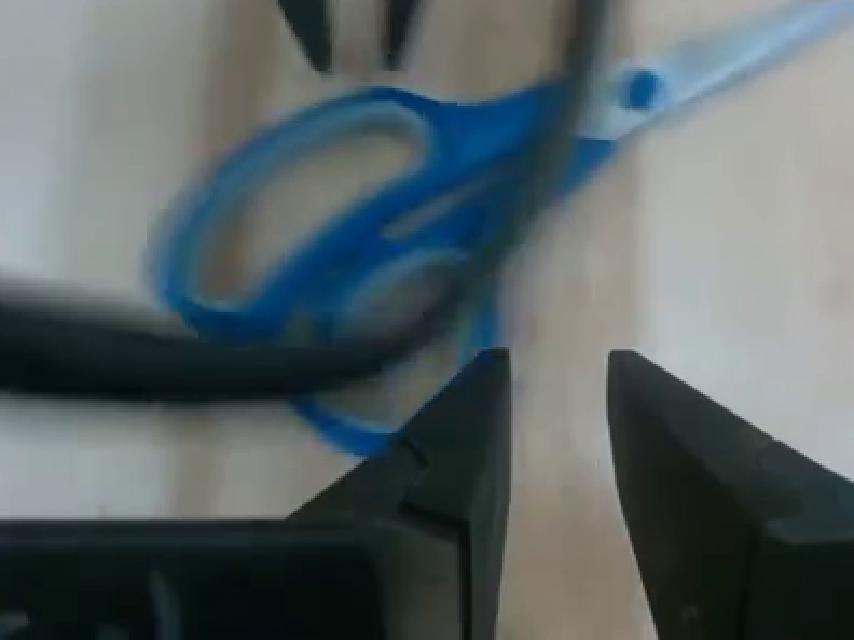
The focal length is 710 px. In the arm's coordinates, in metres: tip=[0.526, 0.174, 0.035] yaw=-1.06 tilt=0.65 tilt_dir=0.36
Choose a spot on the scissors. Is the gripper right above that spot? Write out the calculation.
Scissors: pixel (341, 274)
Going straight down, the gripper lands at: (518, 399)
Error right in the picture ≈ -0.039 m
Error up in the picture ≈ 0.026 m
Picture right, in the arm's axes = (cos(yaw), sin(yaw)) = (cos(-1.06), sin(-1.06)) = (0.489, -0.872)
Picture up, in the arm's axes = (-sin(yaw), cos(yaw)) = (0.872, 0.489)
Move = error right × picture right + error up × picture up = -0.039 × (0.489, -0.872) + 0.026 × (0.872, 0.489) = (0.004, 0.047) m
Goal = tip + move = (0.526, 0.174) + (0.004, 0.047) = (0.530, 0.221) m
Distance to move = √(0.004² + 0.047²) = 0.047 m
Lined up (within 0.02 m)? 0.047 ≥ 0.02, so no
